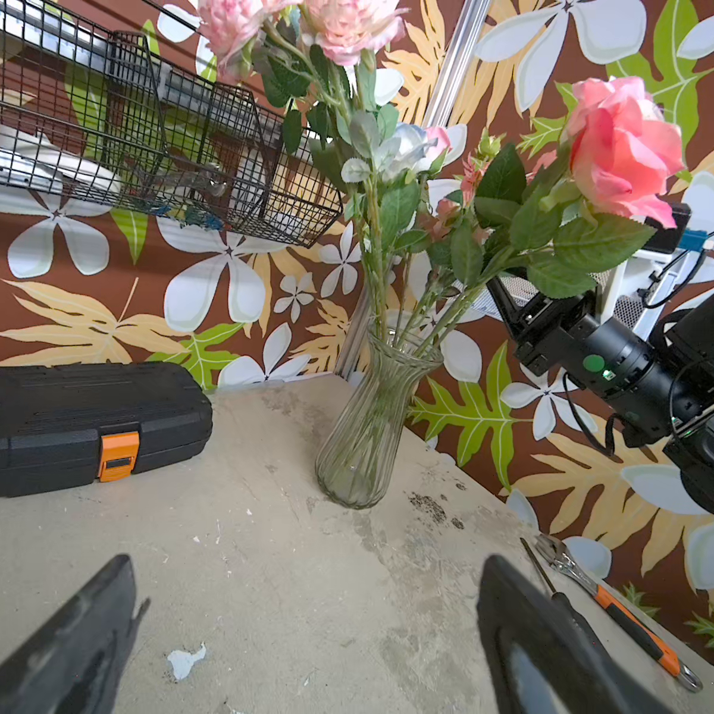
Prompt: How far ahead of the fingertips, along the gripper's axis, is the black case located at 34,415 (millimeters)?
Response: 263 millimeters

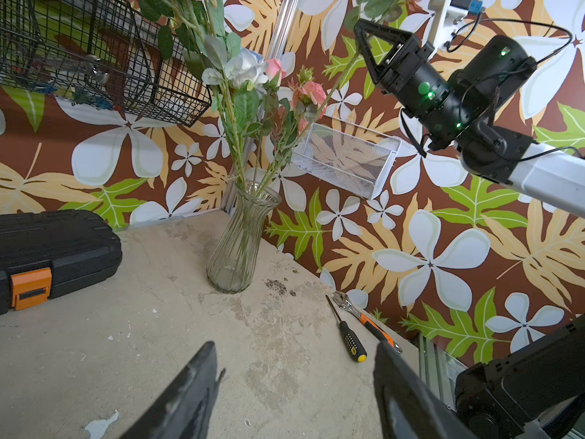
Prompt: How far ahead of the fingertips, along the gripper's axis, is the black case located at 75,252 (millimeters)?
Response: 244 millimeters

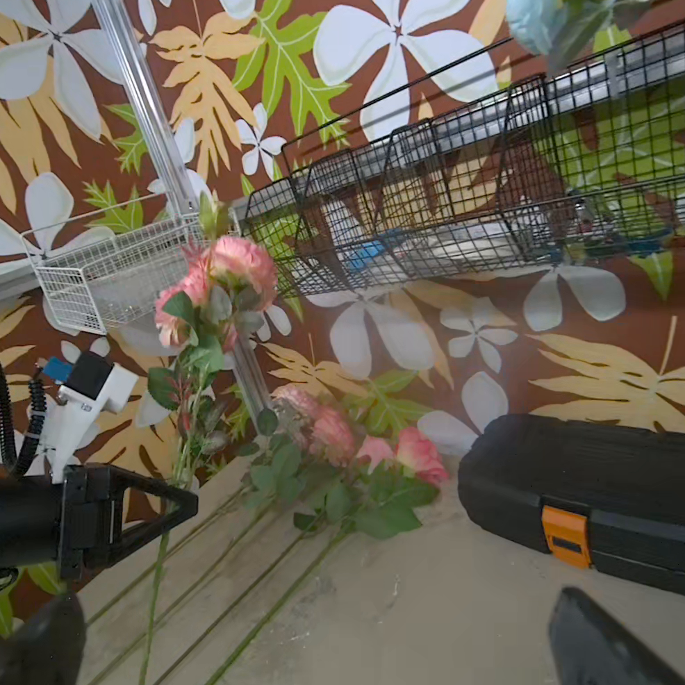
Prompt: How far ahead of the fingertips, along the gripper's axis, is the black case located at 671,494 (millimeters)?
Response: 243 millimeters

